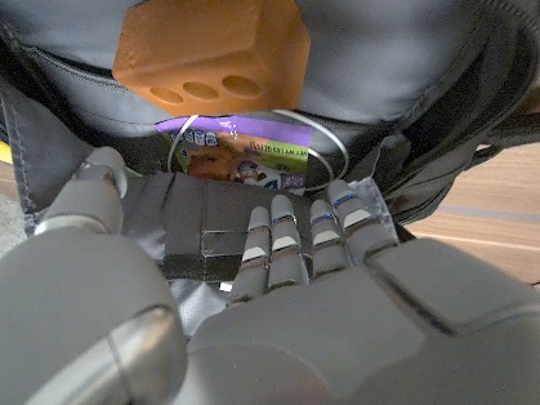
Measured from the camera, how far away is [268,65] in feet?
0.442

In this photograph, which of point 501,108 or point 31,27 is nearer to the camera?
point 501,108

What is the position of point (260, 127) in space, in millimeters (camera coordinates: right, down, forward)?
(-9, -56, 239)

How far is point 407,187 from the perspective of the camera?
215 mm

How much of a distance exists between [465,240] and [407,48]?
0.447 metres

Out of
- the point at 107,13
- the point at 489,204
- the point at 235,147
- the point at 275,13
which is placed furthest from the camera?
the point at 489,204

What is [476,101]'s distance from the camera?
154 millimetres

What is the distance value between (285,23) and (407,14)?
57 mm

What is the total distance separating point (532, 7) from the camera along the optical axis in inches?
3.94

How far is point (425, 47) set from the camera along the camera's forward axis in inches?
6.22

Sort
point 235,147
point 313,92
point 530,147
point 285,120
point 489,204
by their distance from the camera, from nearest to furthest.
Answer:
point 313,92, point 285,120, point 235,147, point 530,147, point 489,204

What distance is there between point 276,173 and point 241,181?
3.6cm

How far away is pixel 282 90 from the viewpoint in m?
0.151

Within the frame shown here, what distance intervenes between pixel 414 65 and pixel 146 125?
0.684ft

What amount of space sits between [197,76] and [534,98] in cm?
27.5

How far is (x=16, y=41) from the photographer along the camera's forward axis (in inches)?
7.32

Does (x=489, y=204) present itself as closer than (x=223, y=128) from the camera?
No

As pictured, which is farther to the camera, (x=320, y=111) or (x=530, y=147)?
(x=530, y=147)

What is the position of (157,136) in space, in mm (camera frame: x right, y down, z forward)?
(-108, -58, 266)

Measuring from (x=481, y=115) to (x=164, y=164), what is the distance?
264 millimetres

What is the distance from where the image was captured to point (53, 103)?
23.9 centimetres

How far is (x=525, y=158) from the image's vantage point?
32.4cm

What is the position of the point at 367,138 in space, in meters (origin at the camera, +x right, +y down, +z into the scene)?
(0.075, -0.045, 0.236)
